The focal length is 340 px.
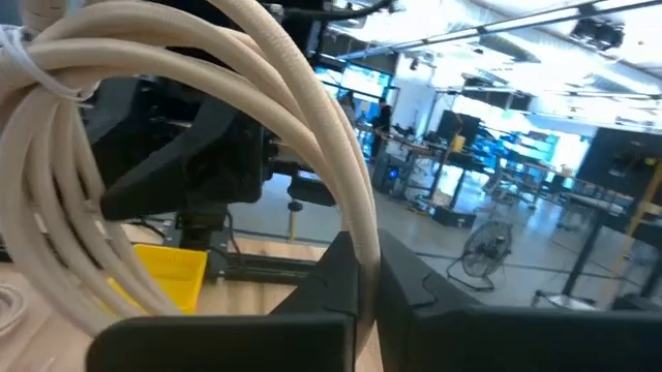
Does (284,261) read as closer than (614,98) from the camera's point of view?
Yes

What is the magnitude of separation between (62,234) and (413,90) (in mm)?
5320

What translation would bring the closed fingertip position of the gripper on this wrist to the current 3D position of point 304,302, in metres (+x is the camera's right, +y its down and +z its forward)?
(-0.015, 0.002, -0.048)

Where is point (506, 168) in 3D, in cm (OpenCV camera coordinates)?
(260.5, -28.6, 488.4)

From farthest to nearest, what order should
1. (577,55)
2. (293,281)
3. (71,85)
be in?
(577,55) → (293,281) → (71,85)

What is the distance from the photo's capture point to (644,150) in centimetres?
219.1

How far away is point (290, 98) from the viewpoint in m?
0.082

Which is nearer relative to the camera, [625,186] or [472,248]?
[625,186]

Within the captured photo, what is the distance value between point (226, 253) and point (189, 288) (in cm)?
9.4

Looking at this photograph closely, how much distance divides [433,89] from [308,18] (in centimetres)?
520.8

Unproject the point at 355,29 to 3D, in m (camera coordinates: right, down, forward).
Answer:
(0.403, -2.369, 4.974)

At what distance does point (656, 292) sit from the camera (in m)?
2.263

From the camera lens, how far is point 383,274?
0.260 ft

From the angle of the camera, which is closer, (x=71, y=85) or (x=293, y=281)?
(x=71, y=85)

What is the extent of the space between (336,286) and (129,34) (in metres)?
0.078

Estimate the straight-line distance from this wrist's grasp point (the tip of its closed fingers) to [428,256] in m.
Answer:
3.411

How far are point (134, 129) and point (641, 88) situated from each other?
6.074m

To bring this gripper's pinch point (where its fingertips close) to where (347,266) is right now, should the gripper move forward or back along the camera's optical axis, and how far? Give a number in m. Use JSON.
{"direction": "back", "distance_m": 0.031}

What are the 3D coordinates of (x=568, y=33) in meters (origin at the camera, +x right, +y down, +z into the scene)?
(3.035, -1.960, 4.195)

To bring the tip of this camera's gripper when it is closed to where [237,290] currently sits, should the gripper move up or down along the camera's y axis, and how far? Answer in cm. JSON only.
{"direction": "down", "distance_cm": 16.8}

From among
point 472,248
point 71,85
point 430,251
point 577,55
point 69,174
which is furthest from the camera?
point 577,55

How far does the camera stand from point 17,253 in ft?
0.338

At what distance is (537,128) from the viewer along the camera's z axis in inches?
187.09

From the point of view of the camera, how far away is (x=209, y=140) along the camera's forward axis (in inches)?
6.02

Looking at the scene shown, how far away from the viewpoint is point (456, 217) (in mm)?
4435

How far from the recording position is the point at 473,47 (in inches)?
188.69

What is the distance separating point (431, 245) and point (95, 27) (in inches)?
150.16
